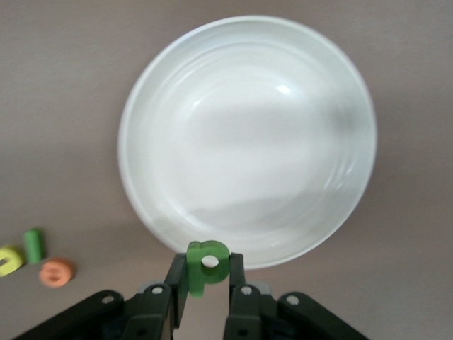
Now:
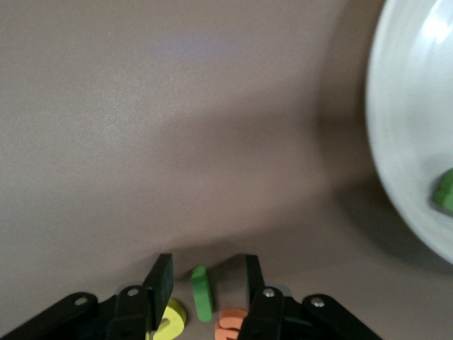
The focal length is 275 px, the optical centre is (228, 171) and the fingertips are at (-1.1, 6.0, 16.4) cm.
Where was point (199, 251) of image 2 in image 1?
[30, 219]
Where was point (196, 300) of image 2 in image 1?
[27, 249]
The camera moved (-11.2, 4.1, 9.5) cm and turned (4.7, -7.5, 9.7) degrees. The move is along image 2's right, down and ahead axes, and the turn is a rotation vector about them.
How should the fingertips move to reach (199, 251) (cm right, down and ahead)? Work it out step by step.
In image 1: (30, 219)
Lens distortion: small
Corrected for the turn = (30, 219) rotated by (-4.7, 7.5, -9.7) degrees = (88, 266)
Disparity in x = 88 - 199 = -111 px
Pixels from centre = 88 - 228 = -140 px
Depth = (focal length * move right - pixels from centre * move ahead) / disparity = (275 * (-11.2) - (-140) * 9.5) / (-111) = (-3080 - (-1330)) / (-111) = -1750 / (-111) = 15.8 cm
Right of the camera = (x - centre x) * depth / focal length = (199 - 228) * 15.8 / 275 = -1.7 cm
Down from the camera = (y - centre y) * depth / focal length = (251 - 171) * 15.8 / 275 = 4.6 cm
Offset = (right, down, depth) - fingertips = (-1.7, 4.6, 15.8) - (-1.1, 6.0, 16.4) = (-0.6, -1.4, -0.6) cm
Between the fingers? maybe
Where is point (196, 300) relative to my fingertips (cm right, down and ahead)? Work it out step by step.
In image 1: (27, 249)
Lens distortion: small
Corrected for the turn = (27, 249) rotated by (-4.7, 7.5, -9.7) degrees = (89, 295)
Disparity in x = 89 - 196 = -107 px
Pixels from centre = 89 - 228 = -139 px
Depth = (focal length * move right - pixels from centre * move ahead) / disparity = (275 * (-11.2) - (-139) * 9.5) / (-107) = (-3080 - (-1320.5)) / (-107) = -1759.5 / (-107) = 16.4 cm
Right of the camera = (x - centre x) * depth / focal length = (196 - 228) * 16.4 / 275 = -1.9 cm
Down from the camera = (y - centre y) * depth / focal length = (300 - 171) * 16.4 / 275 = 7.7 cm
Offset = (right, down, depth) - fingertips = (-1.9, 7.7, 16.4) - (-1.1, 6.0, 16.4) = (-0.8, 1.7, 0.0) cm
Between the fingers? maybe
